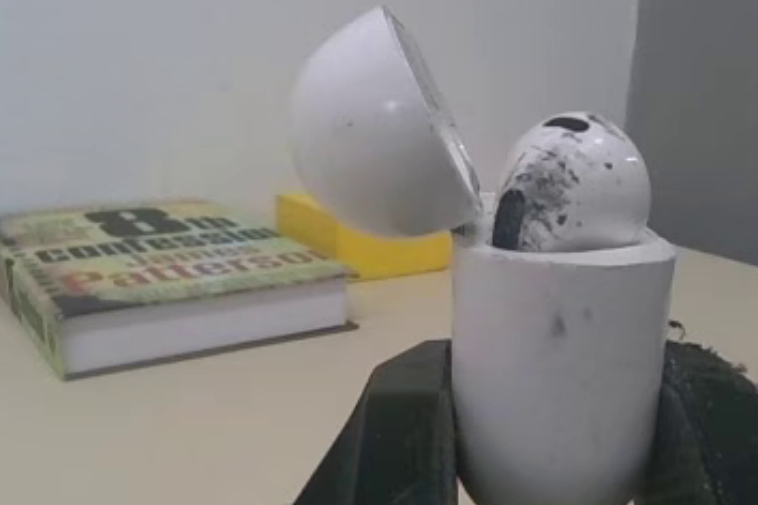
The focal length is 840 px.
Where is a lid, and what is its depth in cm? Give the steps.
Location: (380, 157)
Opposite edges: (324, 43), (420, 235)
Apparent size = √((420 - 324)² + (235 - 43)²) = 215 px
Real size ≈ 1.9 cm
Distance from the camera = focal length · real size / apparent size = 840 · 1.9 / 215 = 7.4 cm
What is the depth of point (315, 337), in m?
0.506
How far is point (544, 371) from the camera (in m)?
0.075
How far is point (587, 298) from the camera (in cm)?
7.3
